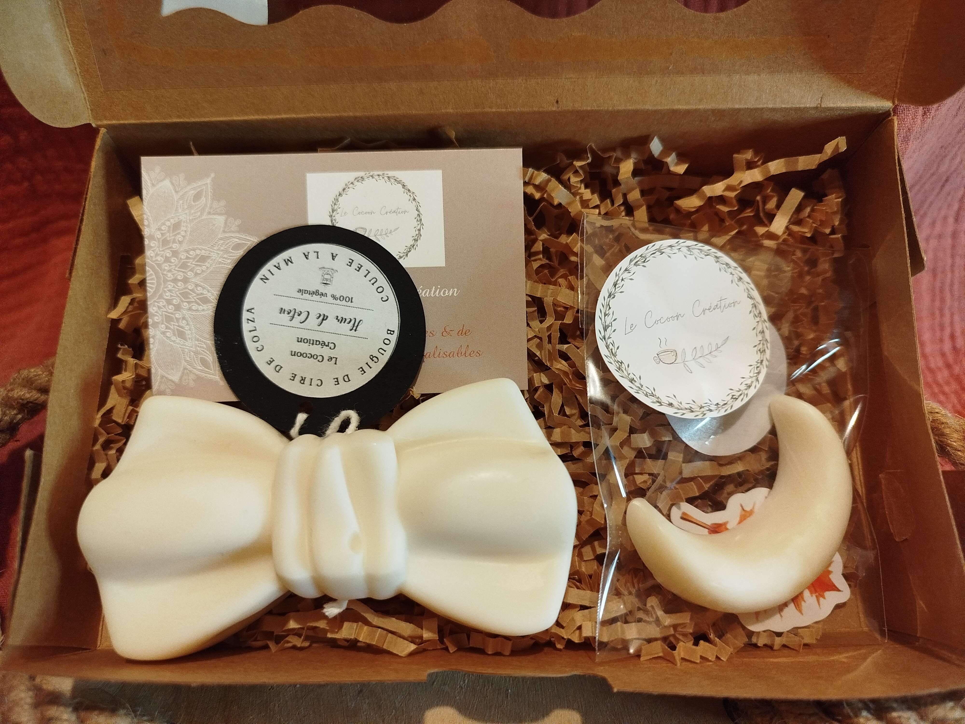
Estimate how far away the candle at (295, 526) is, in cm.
13.9
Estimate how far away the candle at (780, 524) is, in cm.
14.3
